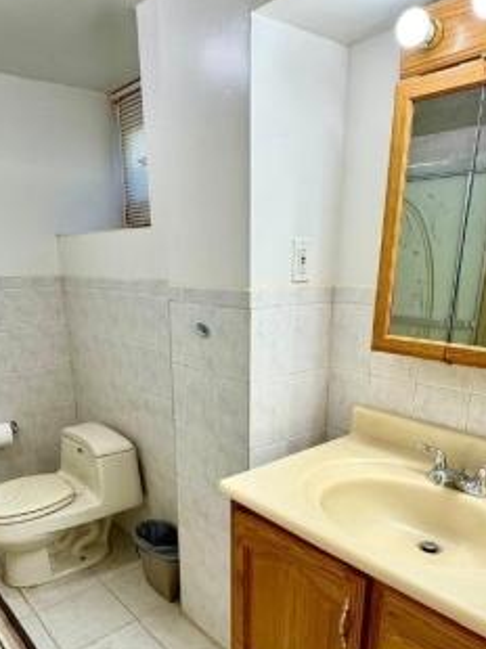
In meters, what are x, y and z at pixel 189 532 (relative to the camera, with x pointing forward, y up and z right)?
(1.80, -0.79, -0.20)

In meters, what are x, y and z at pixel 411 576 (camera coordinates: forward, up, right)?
(0.89, -0.47, 0.31)

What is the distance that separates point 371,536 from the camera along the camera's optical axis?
1204 millimetres

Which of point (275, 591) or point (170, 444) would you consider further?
point (170, 444)

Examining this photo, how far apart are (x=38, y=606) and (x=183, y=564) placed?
0.68 m

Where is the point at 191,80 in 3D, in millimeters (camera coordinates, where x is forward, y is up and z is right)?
(1576, 640, -146)

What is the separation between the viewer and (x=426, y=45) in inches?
55.1

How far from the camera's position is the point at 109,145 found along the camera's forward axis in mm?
2844

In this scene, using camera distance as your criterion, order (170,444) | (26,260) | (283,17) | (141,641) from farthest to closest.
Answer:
(26,260) > (170,444) > (141,641) > (283,17)

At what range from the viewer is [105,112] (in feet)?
9.25

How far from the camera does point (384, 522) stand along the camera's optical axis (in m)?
1.30

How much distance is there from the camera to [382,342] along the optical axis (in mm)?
1495

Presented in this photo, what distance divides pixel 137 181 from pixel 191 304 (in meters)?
1.35

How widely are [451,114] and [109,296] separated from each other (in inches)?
59.6

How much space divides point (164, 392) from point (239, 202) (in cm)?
93

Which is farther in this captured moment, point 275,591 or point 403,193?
point 403,193

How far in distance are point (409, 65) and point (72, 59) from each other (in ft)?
5.02

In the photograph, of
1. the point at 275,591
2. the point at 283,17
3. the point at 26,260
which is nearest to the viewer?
the point at 275,591

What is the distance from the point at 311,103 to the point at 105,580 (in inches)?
78.6

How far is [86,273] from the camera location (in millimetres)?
2505

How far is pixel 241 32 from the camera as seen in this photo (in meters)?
1.43

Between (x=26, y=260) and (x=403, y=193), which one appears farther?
(x=26, y=260)

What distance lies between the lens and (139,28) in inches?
78.3
